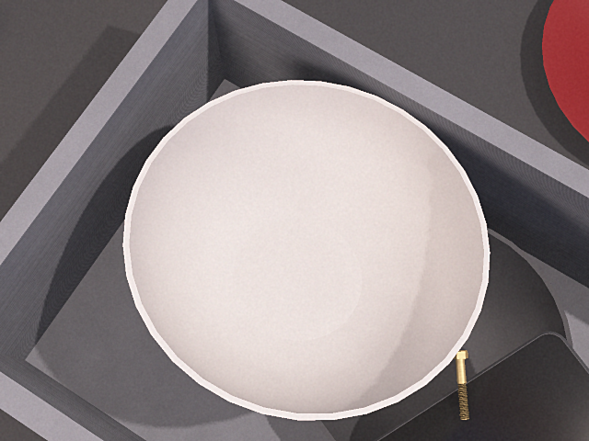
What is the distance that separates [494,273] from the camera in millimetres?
487

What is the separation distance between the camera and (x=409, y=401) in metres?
0.486

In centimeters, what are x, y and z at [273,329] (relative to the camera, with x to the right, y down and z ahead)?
(-1.2, 6.2, 43.9)

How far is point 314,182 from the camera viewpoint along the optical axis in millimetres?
470

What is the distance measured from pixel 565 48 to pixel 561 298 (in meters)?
0.177

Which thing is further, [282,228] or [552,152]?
[282,228]

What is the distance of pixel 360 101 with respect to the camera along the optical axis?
0.436m

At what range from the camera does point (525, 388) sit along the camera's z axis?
0.413 meters

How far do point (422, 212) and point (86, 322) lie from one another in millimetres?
226

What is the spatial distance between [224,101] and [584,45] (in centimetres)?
28.6

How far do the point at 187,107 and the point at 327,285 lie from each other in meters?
0.156

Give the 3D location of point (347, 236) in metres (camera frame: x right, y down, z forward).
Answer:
(0.032, 0.010, 0.466)

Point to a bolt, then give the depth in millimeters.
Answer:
(462, 383), 415 millimeters

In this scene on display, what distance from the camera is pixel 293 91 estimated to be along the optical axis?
17.13 inches

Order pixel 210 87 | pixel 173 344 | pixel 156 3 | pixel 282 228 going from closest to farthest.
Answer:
pixel 173 344 < pixel 282 228 < pixel 210 87 < pixel 156 3

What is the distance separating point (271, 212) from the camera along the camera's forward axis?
467mm

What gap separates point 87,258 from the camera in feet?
1.636

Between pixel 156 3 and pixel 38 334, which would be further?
pixel 156 3
